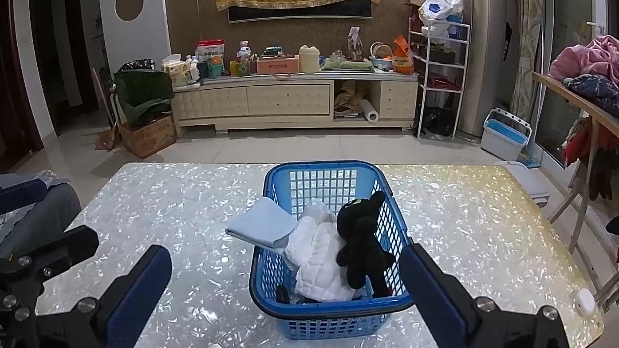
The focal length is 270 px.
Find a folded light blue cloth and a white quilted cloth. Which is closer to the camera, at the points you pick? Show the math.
Folded light blue cloth: at (262, 223), depth ~ 30.9 cm
White quilted cloth: at (322, 263), depth ~ 34.2 cm
Depths: 30.9 < 34.2
Answer: folded light blue cloth
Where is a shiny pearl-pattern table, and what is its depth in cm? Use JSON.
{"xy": [195, 203], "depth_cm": 56.9}
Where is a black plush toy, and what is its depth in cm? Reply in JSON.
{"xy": [362, 243], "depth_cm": 32.9}
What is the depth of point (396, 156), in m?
1.538
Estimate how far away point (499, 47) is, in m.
1.335
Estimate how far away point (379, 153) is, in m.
1.581
